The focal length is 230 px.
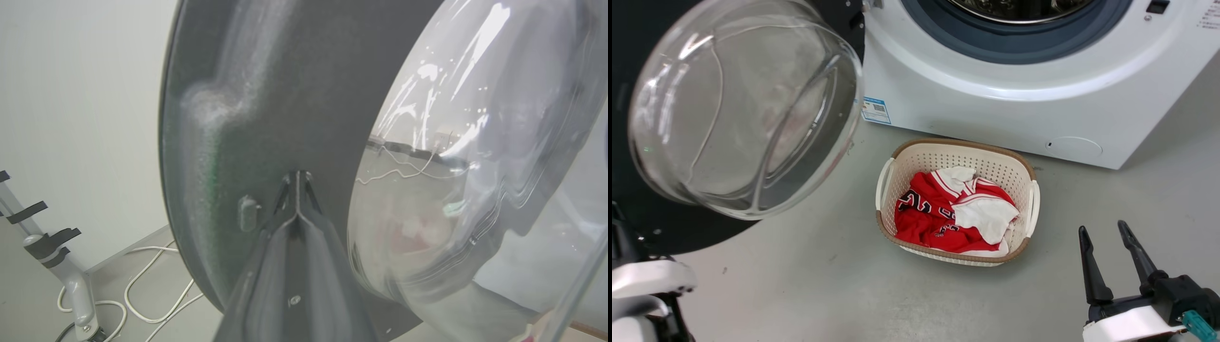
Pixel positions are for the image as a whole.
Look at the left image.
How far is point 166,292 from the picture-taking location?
2.134ft

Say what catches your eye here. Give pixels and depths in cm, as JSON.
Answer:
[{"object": "grey stand", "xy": [71, 280], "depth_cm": 52.4}]

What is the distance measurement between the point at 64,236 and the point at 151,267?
26.3cm

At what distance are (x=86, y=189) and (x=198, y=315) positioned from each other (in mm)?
432

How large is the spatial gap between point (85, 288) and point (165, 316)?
20.0 centimetres

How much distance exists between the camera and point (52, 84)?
0.505 metres

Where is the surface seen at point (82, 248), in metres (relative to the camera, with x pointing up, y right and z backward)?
(-0.215, -0.559, -0.573)

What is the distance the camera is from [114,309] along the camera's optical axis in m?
0.595

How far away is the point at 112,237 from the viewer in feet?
2.096

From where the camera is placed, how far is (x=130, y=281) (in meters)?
0.673

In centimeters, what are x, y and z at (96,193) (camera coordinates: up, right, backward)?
(-7.8, -53.8, -59.7)

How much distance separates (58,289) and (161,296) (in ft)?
0.945

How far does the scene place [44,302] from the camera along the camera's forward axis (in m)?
0.570

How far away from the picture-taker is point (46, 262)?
48.5cm

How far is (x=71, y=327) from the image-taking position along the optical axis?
518 millimetres
